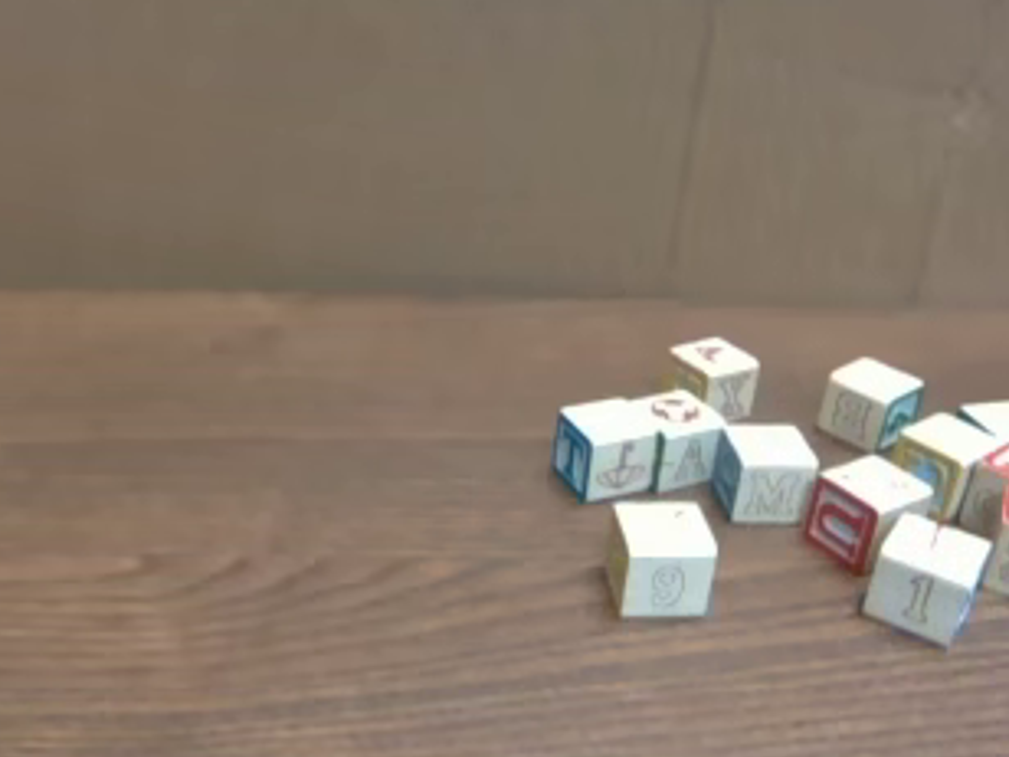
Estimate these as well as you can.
**will need to grip the animal cube located at (663, 548), how wide is it
Report lengths in mm. Roughly is fine.**
I'd say 35 mm.

**How far away does the animal cube located at (663, 548) sit from the point where this was shot? Report lengths in mm. Roughly is fine.**
Roughly 360 mm.

